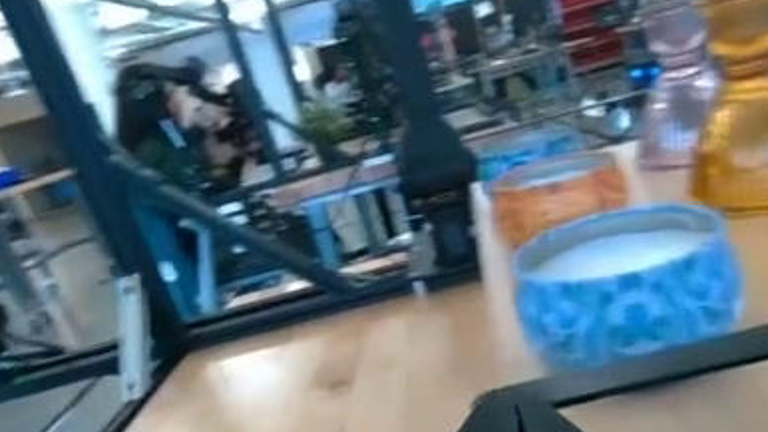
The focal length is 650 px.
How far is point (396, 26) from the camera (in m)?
0.649
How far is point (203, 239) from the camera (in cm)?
77.3
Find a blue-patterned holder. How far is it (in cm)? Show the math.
Pixel: (603, 319)
Edge pixels: (518, 312), (734, 254)
Span in pixels = sqrt((734 - 518)^2 + (312 - 254)^2) = 224 px
Real span ≈ 5.6 cm
Distance = focal length * real span / span in pixels = 650 * 5.6 / 224 = 16.2 cm
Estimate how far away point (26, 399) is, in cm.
80.7
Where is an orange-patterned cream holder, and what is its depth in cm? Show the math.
Pixel: (572, 186)
Edge pixels: (494, 216), (620, 167)
Span in pixels = sqrt((620 - 494)^2 + (216 - 167)^2) = 135 px
Real span ≈ 5.8 cm
Distance = focal length * real span / span in pixels = 650 * 5.8 / 135 = 27.9 cm
